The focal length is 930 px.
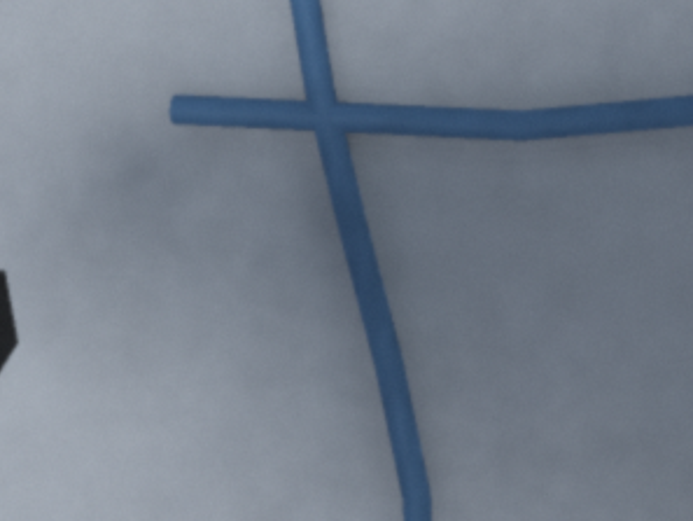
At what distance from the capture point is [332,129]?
0.151 meters

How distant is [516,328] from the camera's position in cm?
15.9

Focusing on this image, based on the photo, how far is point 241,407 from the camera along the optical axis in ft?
0.551

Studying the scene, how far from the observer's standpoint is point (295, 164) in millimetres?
158
